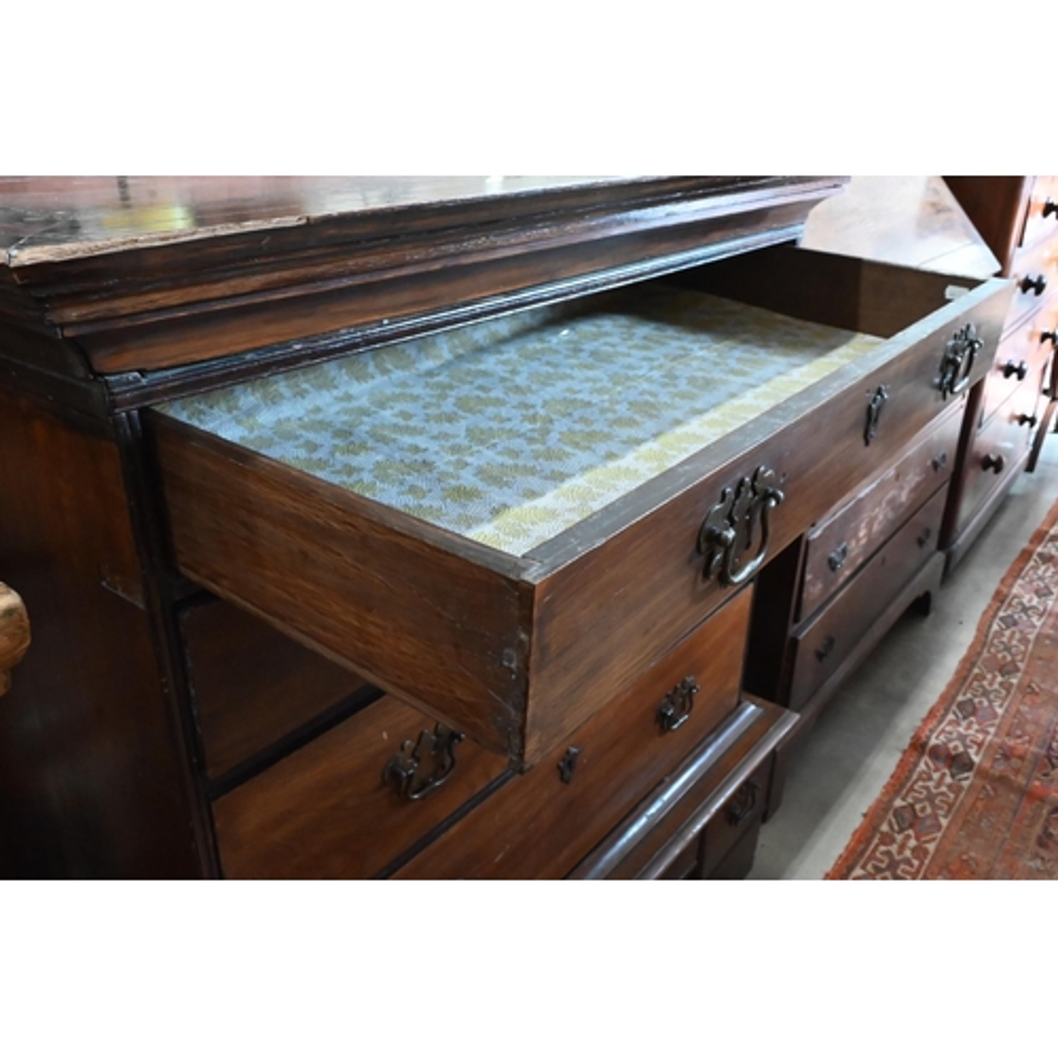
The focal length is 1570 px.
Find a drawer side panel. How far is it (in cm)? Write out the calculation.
Pixel: (348, 582)
Edges: (157, 455), (521, 692)
Span in pixels = sqrt((521 - 157)^2 + (692 - 455)^2) = 434 px
Real span ≈ 32.3 cm
Distance from the camera = focal length * real span / span in pixels = 1570 * 32.3 / 434 = 116.8 cm
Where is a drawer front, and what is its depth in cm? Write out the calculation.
Pixel: (597, 767)
Edges: (403, 877), (750, 602)
Span in pixels = sqrt((750 - 403)^2 + (877 - 602)^2) = 443 px
Real span ≈ 48.5 cm
Distance from the camera = focal length * real span / span in pixels = 1570 * 48.5 / 443 = 171.9 cm
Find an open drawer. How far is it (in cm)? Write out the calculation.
Pixel: (561, 477)
Edges: (193, 578), (993, 343)
Span in pixels = sqrt((993 - 193)^2 + (578 - 343)^2) = 834 px
Real span ≈ 73.5 cm
Distance from the camera = focal length * real span / span in pixels = 1570 * 73.5 / 834 = 138.4 cm
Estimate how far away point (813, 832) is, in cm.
223.6
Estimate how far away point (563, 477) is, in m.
1.429
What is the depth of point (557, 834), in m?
1.709
